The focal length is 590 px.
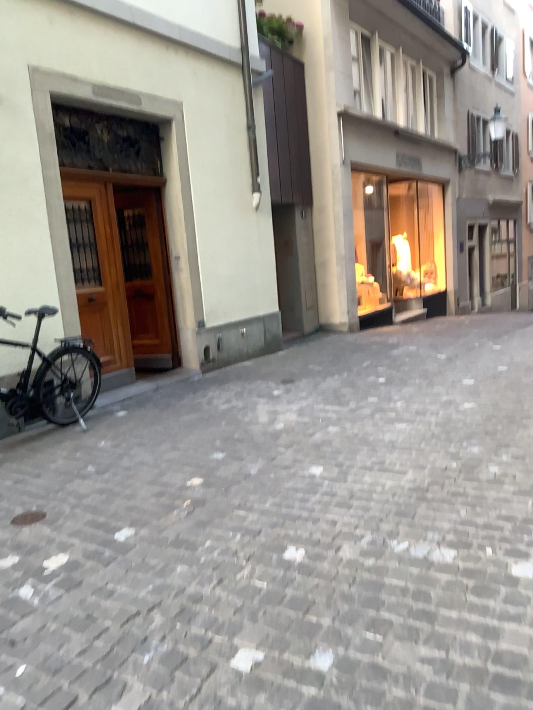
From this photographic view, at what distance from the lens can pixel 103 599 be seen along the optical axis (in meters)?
2.44

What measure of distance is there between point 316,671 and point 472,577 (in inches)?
30.9

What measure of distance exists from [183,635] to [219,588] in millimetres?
314

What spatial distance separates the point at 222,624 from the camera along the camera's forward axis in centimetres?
219

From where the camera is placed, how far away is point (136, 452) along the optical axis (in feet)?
13.9

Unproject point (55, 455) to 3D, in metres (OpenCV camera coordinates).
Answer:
(-1.52, 0.78, 4.27)

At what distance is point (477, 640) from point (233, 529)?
52.4 inches

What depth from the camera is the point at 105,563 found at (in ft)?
8.99

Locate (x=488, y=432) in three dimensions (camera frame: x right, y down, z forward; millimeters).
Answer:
(1515, 580, 4004)

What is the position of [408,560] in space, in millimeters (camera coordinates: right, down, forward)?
(602, 899, 2488)

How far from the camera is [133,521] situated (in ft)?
10.3

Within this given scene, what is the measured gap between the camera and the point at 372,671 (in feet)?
6.11

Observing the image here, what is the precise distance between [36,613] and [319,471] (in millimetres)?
1800

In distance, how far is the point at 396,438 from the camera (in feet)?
13.6

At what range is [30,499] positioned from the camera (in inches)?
139

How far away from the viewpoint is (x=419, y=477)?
3.38 m

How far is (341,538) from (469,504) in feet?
2.27
